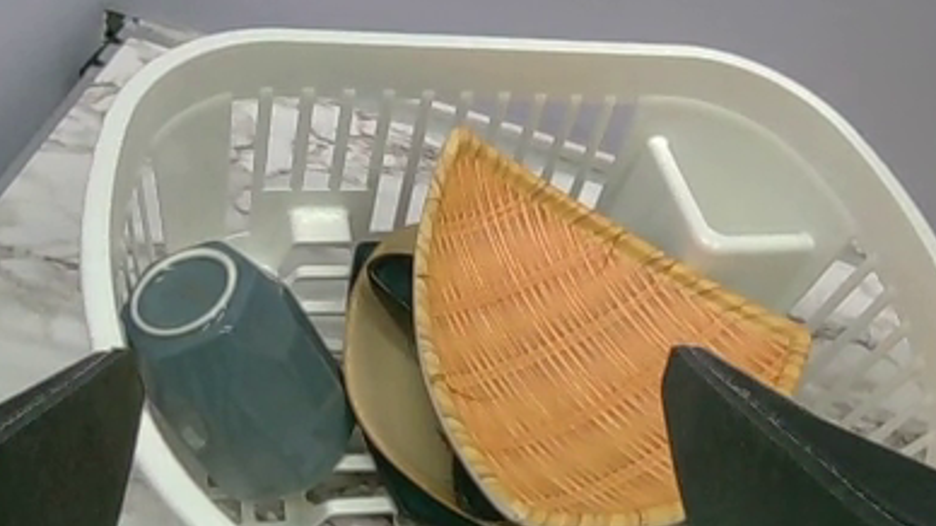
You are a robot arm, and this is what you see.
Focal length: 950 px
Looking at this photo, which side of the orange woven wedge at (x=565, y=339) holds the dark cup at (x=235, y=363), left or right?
left
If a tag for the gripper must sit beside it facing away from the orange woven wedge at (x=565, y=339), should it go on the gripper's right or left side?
left
